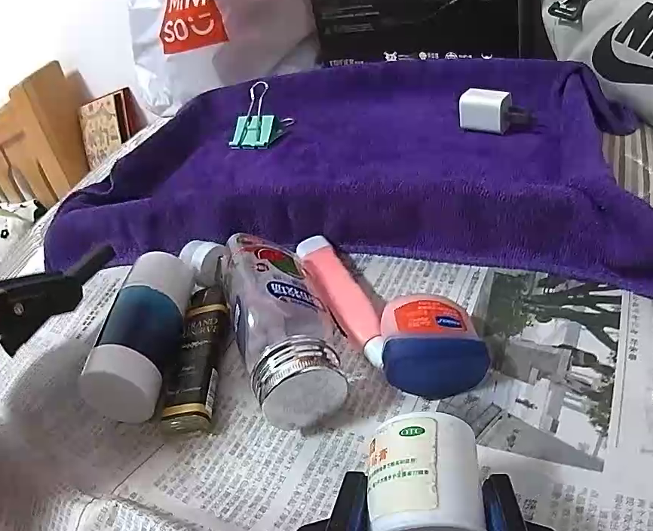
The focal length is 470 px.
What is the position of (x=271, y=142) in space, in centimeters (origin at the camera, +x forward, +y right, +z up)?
(34.7, -4.4, 9.4)

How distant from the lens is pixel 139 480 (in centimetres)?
15.4

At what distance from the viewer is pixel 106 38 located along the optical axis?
29.11 inches

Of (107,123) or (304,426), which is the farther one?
(107,123)

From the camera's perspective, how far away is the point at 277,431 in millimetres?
158

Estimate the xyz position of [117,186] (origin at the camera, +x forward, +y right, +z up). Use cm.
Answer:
(32.1, -15.7, 6.5)

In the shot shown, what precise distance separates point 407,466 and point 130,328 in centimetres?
13.1

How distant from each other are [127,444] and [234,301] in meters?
0.076

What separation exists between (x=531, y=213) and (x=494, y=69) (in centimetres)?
19.9

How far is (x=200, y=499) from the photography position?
14.2 centimetres

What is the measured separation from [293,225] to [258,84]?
24.2 centimetres

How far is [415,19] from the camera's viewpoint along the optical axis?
40.0 centimetres

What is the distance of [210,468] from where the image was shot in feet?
0.502

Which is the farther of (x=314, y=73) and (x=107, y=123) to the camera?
(x=107, y=123)

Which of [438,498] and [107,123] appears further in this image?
[107,123]

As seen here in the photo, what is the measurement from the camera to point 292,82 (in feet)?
1.280

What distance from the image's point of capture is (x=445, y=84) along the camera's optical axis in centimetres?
33.7

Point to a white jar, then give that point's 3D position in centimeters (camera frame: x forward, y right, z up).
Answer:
(424, 489), at (8.9, 2.0, -4.8)
